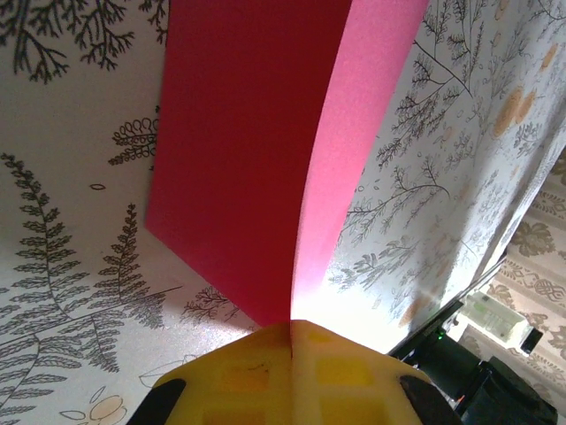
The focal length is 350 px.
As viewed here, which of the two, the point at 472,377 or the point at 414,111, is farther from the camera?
the point at 472,377

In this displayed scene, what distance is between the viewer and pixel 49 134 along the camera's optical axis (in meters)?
0.070

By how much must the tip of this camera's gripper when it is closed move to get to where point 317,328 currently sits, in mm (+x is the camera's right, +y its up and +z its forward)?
(6, 6, -8)

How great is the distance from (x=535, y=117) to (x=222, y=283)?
35.9 centimetres

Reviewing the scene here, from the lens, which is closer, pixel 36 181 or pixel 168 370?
pixel 36 181

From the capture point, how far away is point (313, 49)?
0.060 metres

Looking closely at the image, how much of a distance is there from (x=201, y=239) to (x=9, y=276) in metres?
0.043

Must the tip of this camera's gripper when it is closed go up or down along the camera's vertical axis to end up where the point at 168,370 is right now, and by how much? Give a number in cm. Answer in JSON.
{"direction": "down", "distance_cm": 2.6}

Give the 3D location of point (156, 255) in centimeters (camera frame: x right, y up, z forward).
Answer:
(-3.9, -1.3, 10.2)

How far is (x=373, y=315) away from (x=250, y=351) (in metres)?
0.217

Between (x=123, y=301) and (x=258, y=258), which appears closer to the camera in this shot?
(x=258, y=258)

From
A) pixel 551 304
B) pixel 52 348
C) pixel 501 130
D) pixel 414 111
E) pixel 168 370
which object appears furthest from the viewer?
pixel 551 304

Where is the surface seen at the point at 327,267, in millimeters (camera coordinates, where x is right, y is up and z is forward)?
(21, -28, 177)

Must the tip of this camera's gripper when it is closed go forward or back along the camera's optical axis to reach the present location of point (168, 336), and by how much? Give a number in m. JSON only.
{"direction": "forward", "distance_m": 0.029}

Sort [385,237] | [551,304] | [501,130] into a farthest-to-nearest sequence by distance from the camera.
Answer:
[551,304], [501,130], [385,237]

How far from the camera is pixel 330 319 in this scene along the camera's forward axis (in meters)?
0.214

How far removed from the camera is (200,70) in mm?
71

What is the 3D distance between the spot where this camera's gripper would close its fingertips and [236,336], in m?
0.067

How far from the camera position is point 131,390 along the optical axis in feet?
0.403

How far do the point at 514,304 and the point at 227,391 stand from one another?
75.7 cm

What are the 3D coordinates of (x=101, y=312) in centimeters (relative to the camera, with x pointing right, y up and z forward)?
(-5.3, -2.8, 9.8)

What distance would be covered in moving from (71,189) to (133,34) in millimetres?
37

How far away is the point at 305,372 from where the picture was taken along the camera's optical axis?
0.066 m

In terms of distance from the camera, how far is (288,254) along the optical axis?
7.5 cm

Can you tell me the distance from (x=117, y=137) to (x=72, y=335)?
0.058 m

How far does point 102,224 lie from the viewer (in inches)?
3.40

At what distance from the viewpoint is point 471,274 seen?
19.26 inches
